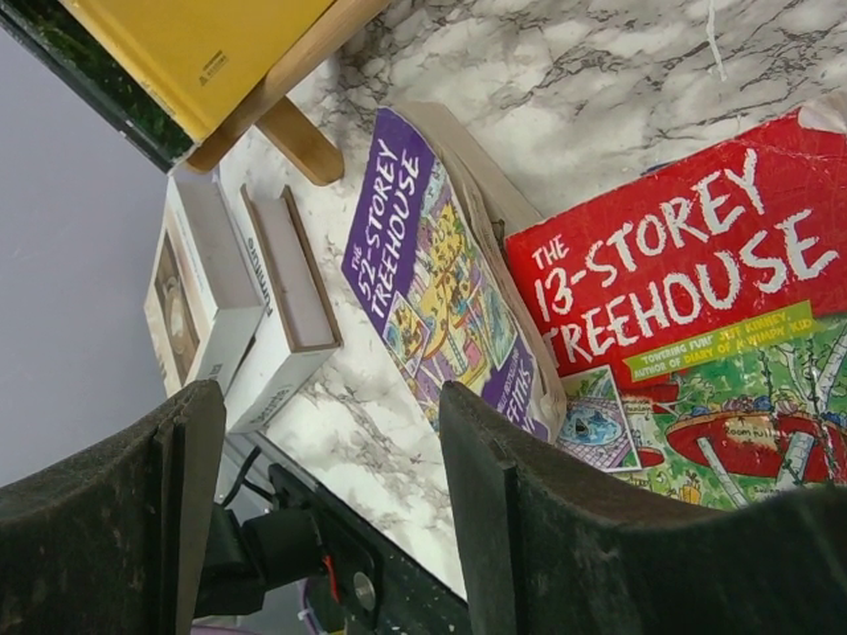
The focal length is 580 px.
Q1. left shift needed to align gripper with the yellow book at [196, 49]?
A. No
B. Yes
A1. B

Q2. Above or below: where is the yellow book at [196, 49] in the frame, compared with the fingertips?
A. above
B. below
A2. A

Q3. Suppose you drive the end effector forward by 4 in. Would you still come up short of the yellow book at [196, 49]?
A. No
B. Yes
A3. B

